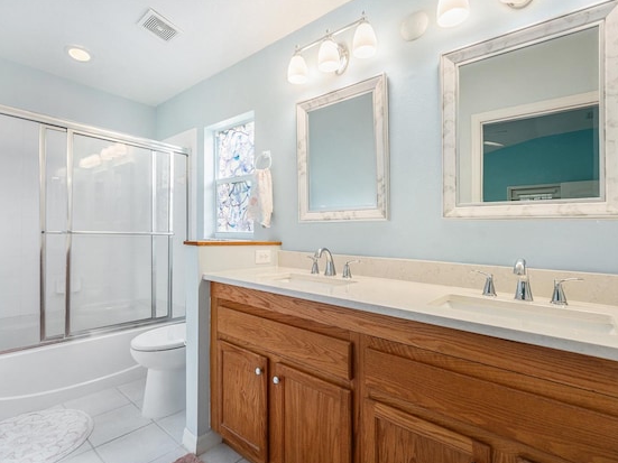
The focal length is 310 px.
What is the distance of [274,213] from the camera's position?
2054mm

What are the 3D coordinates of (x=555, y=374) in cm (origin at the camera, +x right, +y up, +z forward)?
(54, -32, 69)

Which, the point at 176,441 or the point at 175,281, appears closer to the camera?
the point at 176,441

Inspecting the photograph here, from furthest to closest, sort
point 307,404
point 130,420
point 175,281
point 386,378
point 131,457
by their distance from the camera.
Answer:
1. point 175,281
2. point 130,420
3. point 131,457
4. point 307,404
5. point 386,378

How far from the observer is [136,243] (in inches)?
114

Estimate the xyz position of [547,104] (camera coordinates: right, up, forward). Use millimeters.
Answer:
(887, 472, 1170)

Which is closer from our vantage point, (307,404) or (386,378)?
(386,378)

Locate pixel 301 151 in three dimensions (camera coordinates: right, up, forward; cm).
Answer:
(-5, 49, 190)

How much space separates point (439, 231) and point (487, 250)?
0.20 meters

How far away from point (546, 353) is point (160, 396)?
1984mm

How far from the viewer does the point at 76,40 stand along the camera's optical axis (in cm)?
210

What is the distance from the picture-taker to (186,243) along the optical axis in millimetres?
1601

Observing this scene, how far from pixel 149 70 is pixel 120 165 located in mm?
892

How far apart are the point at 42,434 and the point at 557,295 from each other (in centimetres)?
250

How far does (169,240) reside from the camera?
288cm

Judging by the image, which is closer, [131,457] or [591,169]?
[591,169]

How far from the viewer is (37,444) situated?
4.98 ft

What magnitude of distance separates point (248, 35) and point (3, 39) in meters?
1.71

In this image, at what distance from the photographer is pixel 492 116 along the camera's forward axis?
4.22ft

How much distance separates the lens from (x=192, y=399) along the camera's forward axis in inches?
61.6

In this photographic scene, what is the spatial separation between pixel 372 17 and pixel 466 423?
5.98 feet

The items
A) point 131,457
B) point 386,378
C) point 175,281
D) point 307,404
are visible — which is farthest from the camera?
point 175,281

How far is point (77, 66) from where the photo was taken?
2416mm
